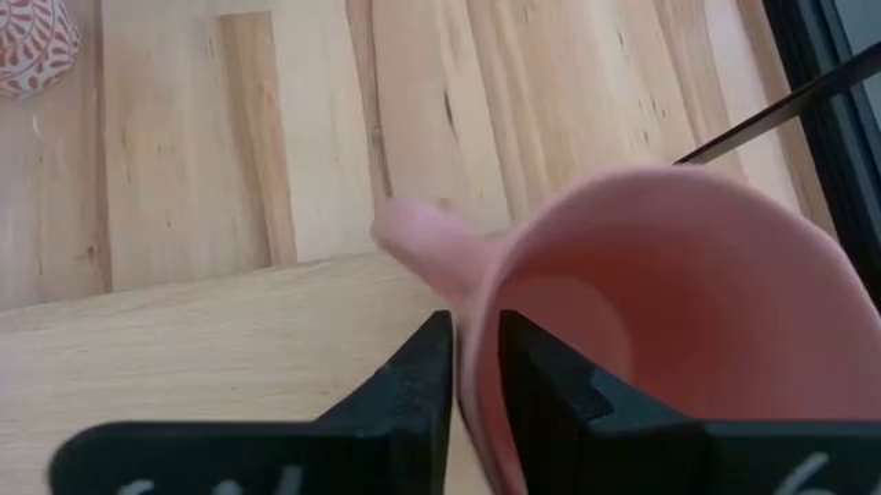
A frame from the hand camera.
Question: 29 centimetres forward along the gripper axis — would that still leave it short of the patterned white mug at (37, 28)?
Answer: no

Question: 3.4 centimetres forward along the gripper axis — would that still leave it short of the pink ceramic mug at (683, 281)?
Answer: no

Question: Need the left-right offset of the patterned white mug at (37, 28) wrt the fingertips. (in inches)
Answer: left 8.3 inches

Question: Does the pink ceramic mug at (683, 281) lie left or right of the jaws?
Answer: right

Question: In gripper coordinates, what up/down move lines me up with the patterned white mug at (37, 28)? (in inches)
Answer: up 3.3 inches

